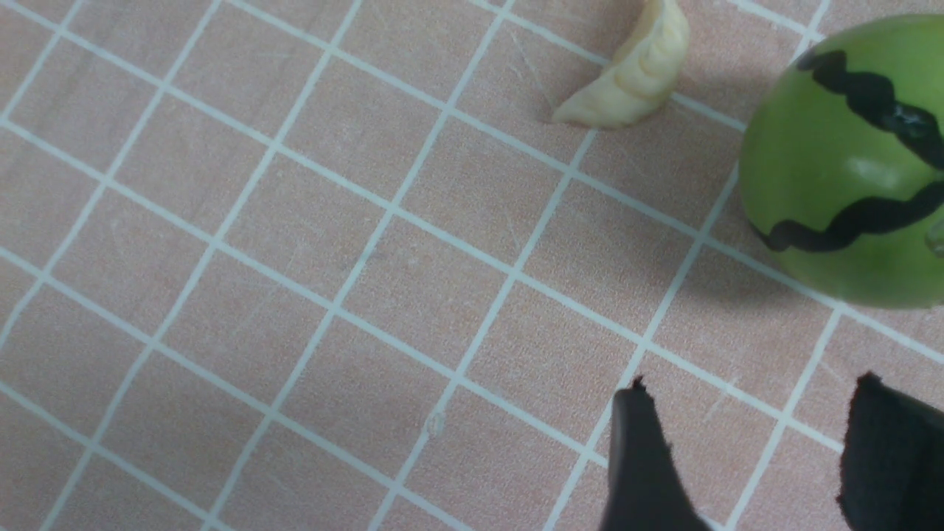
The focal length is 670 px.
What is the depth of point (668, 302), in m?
0.218
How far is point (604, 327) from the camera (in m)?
0.219
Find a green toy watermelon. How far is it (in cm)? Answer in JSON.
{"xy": [844, 144], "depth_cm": 15.5}
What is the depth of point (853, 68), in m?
0.158
